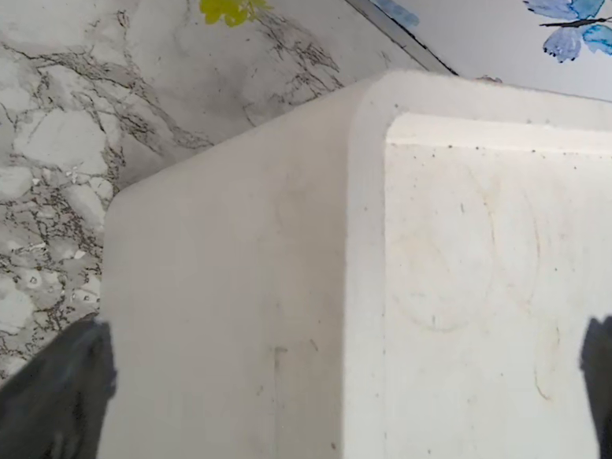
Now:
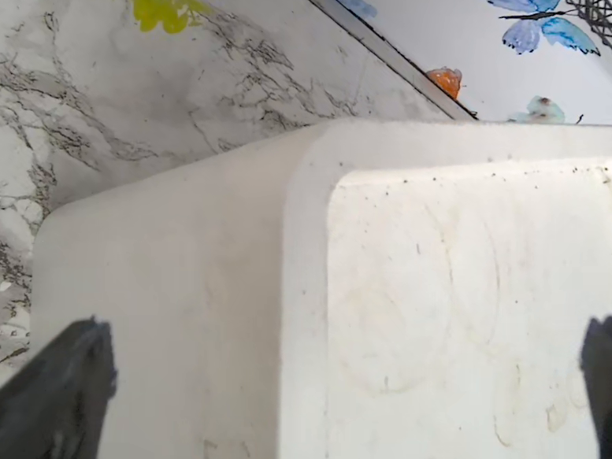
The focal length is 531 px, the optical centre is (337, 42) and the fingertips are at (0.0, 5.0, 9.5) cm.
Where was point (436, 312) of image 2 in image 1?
[479, 267]
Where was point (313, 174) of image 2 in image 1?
[372, 111]
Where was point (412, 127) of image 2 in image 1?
[458, 83]
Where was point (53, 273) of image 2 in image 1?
[122, 242]
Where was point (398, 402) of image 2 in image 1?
[445, 340]
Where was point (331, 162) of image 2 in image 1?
[388, 103]
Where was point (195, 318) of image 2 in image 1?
[265, 245]
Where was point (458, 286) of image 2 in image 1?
[499, 247]
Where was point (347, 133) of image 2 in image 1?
[401, 80]
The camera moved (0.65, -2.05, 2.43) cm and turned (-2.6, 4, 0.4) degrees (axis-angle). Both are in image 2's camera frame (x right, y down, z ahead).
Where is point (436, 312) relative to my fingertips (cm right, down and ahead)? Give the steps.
Same point in image 1: (479, 267)
Lens distortion: small
With the camera's turn undone = (479, 267) rotated by (2.6, -4, -0.4) degrees = (439, 235)
Shift in y = 235 - 312 = -77 px
Pixels from centre = 235 - 42 = 193 px
Depth = (focal length * move down - pixels from centre * move ahead) / shift = (531 * (-2.05) - 193 * 2.43) / (-77) = (-1088.55 - 468.99) / (-77) = -1557.54 / (-77) = 20.2 cm
Right of the camera: about 3.8 cm
Down from the camera: about 9.7 cm
Offset = (right, down, depth) - fingertips = (3.8, 9.7, 20.2) - (0.0, 5.0, 9.5) = (3.8, 4.7, 10.7) cm
Between the fingers? no
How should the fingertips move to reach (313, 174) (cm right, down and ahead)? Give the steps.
Same point in image 1: (372, 111)
Lens distortion: small
With the camera's turn undone = (372, 111) rotated by (2.6, -4, -0.4) degrees = (335, 86)
Shift in y = 86 - 174 = -88 px
Pixels from centre = 86 - 42 = 44 px
Depth = (focal length * move down - pixels from centre * move ahead) / shift = (531 * (-2.05) - 44 * 2.43) / (-88) = (-1088.55 - 106.92) / (-88) = -1195.47 / (-88) = 13.6 cm
Right of the camera: about -0.6 cm
Down from the camera: about 3.2 cm
Offset = (right, down, depth) - fingertips = (-0.6, 3.2, 13.6) - (0.0, 5.0, 9.5) = (-0.6, -1.8, 4.1) cm
Between the fingers? no
